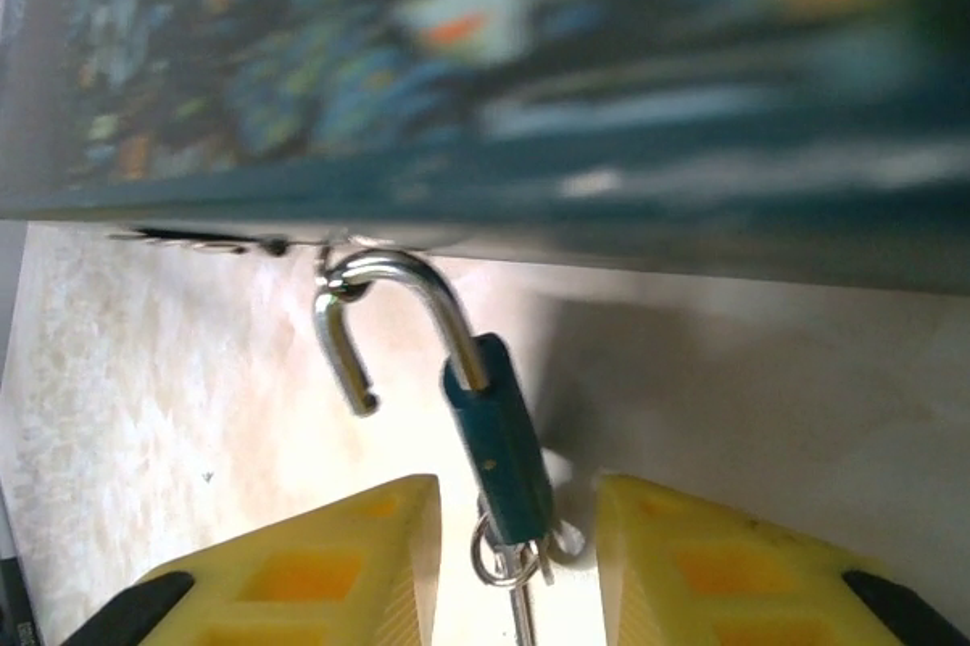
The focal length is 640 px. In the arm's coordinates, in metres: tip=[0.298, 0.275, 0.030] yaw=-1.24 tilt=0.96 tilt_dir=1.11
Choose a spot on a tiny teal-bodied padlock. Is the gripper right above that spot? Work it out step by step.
Tiny teal-bodied padlock: pixel (497, 442)
Spot straight below the gripper: (520, 505)
Offset right in the image ≈ 0.001 m
Offset up in the image ≈ 0.010 m
Image right, in the arm's axes = (cos(yaw), sin(yaw)) = (cos(-1.24), sin(-1.24)) = (0.325, -0.946)
Image up, in the arm's axes = (-sin(yaw), cos(yaw)) = (0.946, 0.325)
Move = offset right · image right + offset up · image up = 0.001 · (0.325, -0.946) + 0.010 · (0.946, 0.325) = (0.010, 0.002) m
New position = tip + move = (0.298, 0.275) + (0.010, 0.002) = (0.308, 0.277) m
Length of the move = √(0.010² + 0.002²) = 0.010 m
Lined up (within 0.02 m)? 0.010 < 0.02, so yes
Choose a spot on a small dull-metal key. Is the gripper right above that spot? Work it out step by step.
Small dull-metal key: pixel (518, 590)
Spot straight below the gripper: (520, 505)
Offset right in the image ≈ -0.018 m
Offset up in the image ≈ -0.019 m
Image right, in the arm's axes = (cos(yaw), sin(yaw)) = (cos(-1.24), sin(-1.24)) = (0.325, -0.946)
Image up, in the arm's axes = (-sin(yaw), cos(yaw)) = (0.946, 0.325)
Move = offset right · image right + offset up · image up = -0.018 · (0.325, -0.946) + (-0.019) · (0.946, 0.325) = (-0.024, 0.011) m
New position = tip + move = (0.298, 0.275) + (-0.024, 0.011) = (0.274, 0.286) m
Length of the move = √((-0.024)² + 0.011²) = 0.026 m
Lined up (within 0.02 m)? 0.026 ≥ 0.02, so no
